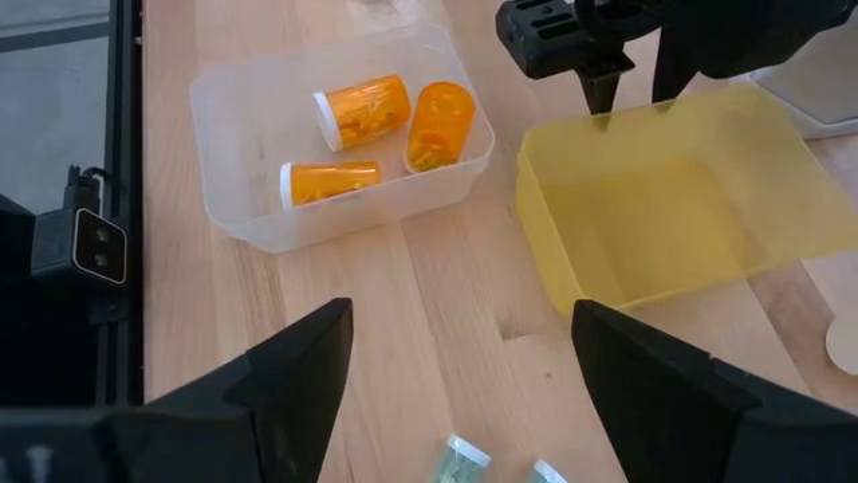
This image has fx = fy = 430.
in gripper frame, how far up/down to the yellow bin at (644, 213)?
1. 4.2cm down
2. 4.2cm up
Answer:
1.
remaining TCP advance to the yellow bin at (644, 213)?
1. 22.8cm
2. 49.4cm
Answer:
1.
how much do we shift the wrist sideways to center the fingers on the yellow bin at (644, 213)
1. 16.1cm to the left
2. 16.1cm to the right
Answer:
2.
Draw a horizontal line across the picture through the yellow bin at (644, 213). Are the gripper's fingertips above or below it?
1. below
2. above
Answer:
1.
